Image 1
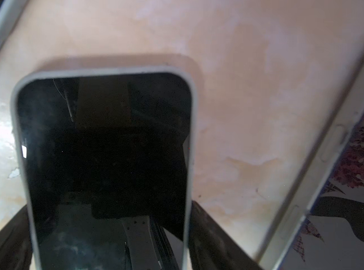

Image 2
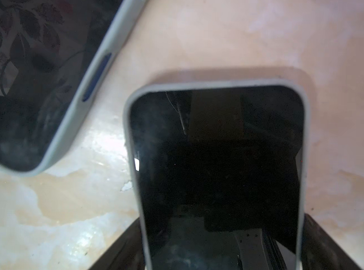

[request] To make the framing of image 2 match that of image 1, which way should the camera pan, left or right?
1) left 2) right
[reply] 2) right
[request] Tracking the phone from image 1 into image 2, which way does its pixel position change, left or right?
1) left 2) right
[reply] 2) right
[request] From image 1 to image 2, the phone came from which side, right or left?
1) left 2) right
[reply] 1) left
